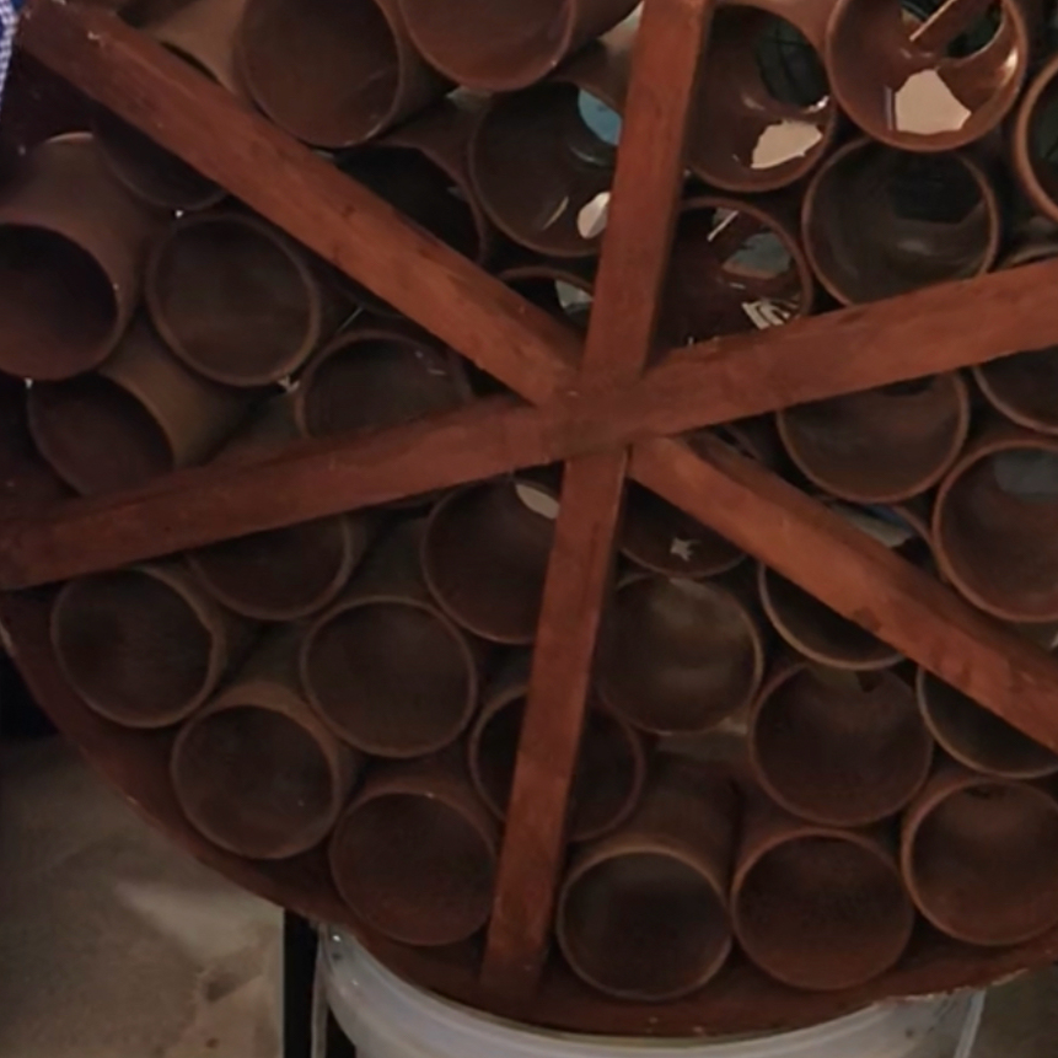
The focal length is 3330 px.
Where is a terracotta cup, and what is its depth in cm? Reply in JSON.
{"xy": [50, 266], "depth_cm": 153.5}
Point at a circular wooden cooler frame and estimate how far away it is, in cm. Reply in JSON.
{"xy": [617, 382], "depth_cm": 143.7}
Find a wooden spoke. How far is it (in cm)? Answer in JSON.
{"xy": [613, 364], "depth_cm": 143.6}
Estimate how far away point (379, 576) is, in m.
1.549
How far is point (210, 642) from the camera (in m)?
1.546
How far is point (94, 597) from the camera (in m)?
1.562
